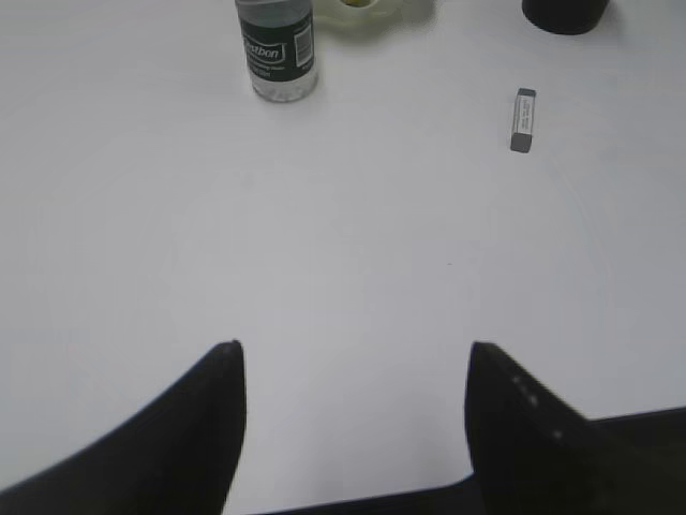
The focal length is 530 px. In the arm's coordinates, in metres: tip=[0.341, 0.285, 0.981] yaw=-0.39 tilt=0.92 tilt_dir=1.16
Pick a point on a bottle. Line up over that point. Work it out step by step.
Bottle: pixel (274, 26)
Going straight down, the gripper lands at: (337, 497)
Gap right in the image ≈ -0.054 m
Gap up in the image ≈ 0.311 m
Image right, in the arm's axes = (cos(yaw), sin(yaw)) = (cos(-0.39), sin(-0.39)) = (0.925, -0.380)
Image up, in the arm's axes = (-sin(yaw), cos(yaw)) = (0.380, 0.925)
Move = gap right × image right + gap up × image up = -0.054 × (0.925, -0.380) + 0.311 × (0.380, 0.925) = (0.068, 0.308) m
Goal = tip + move = (0.341, 0.285) + (0.068, 0.308) = (0.409, 0.593) m
Length of the move = √(0.068² + 0.308²) = 0.315 m
Lined up to begin with (within 0.02 m)? 0.315 ≥ 0.02, so no
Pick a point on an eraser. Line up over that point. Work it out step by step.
Eraser: pixel (522, 128)
Going straight down, the gripper lands at: (337, 497)
Gap right in the image ≈ 0.147 m
Gap up in the image ≈ 0.276 m
Image right, in the arm's axes = (cos(yaw), sin(yaw)) = (cos(-0.39), sin(-0.39)) = (0.925, -0.380)
Image up, in the arm's axes = (-sin(yaw), cos(yaw)) = (0.380, 0.925)
Move = gap right × image right + gap up × image up = 0.147 × (0.925, -0.380) + 0.276 × (0.380, 0.925) = (0.241, 0.199) m
Goal = tip + move = (0.341, 0.285) + (0.241, 0.199) = (0.582, 0.484) m
Length of the move = √(0.241² + 0.199²) = 0.313 m
Lined up to begin with (within 0.02 m)? 0.313 ≥ 0.02, so no
